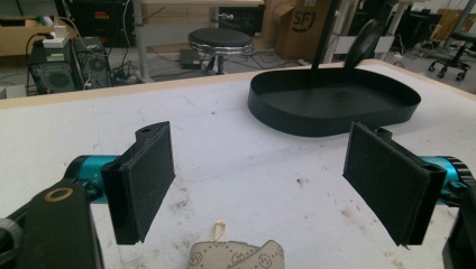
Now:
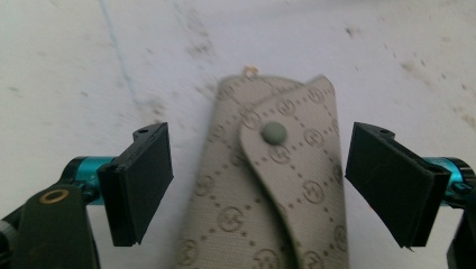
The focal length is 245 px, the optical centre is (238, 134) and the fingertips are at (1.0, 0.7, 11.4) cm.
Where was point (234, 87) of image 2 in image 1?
[202, 253]
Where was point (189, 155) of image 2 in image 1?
out of view
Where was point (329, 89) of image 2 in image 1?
[277, 252]
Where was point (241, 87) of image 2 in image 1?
[208, 253]
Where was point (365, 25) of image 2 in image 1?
[311, 174]
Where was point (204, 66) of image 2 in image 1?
[182, 222]
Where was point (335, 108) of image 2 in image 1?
[283, 268]
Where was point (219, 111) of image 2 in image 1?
out of view
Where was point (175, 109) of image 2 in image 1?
[154, 267]
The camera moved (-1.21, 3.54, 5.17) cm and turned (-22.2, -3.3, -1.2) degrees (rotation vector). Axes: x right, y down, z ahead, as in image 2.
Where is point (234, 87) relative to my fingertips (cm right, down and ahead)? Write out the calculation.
Match in image 1: (202, 253)
Lens distortion: small
Corrected for the turn = (202, 253) rotated by (22.2, 3.3, 1.2) degrees = (218, 149)
Disparity in y = 149 - 87 = 62 px
Pixels from centre = 149 - 134 = 15 px
Depth = (focal length · move down - pixels from centre · move ahead) / disparity = (245 · 3.54 - 15 · 5.17) / 62 = (867.3 - 77.55) / 62 = 789.75 / 62 = 12.7 cm
Right of the camera = (x - centre x) · depth / focal length = (234 - 238) · 12.7 / 245 = -0.2 cm
Down from the camera = (y - centre y) · depth / focal length = (87 - 134) · 12.7 / 245 = -2.4 cm
Offset = (right, down, depth) - fingertips = (-0.2, -2.4, 12.7) - (1.0, 0.7, 11.4) = (-1.2, -3.1, 1.3) cm
Between the fingers? no
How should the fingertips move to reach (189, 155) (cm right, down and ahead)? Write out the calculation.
Match in image 1: out of view, so can't triangulate
Depth by eye ≈ 12.7 cm
Right of the camera = (x - centre x) · depth / focal length = (189 - 238) · 12.7 / 245 = -2.5 cm
Down from the camera = (y - centre y) · depth / focal length = (155 - 134) · 12.7 / 245 = 1.1 cm
Offset = (right, down, depth) - fingertips = (-2.5, 1.1, 12.7) - (1.0, 0.7, 11.4) = (-3.5, 0.4, 1.3) cm
Between the fingers? maybe
